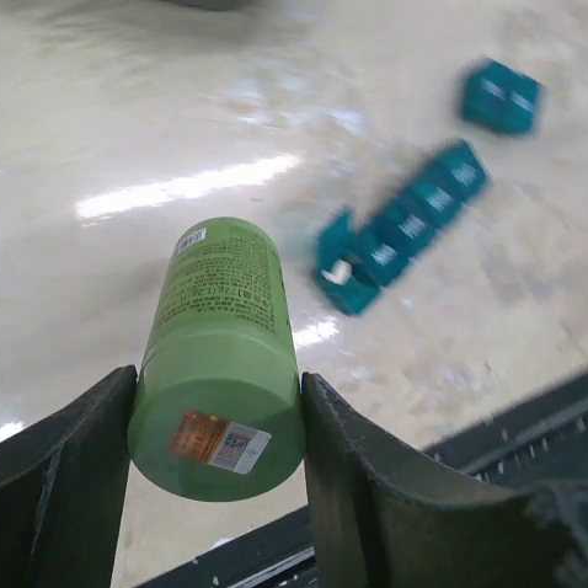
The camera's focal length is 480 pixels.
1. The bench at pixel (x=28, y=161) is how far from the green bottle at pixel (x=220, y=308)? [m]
The distance is about 0.177 meters.
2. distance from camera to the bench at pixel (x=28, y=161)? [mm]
Roughly 256 millimeters.
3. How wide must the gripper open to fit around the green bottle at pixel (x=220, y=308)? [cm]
That'd be about 4.3 centimeters.
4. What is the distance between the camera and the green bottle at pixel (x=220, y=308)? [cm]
Close to 13.9 centimeters.
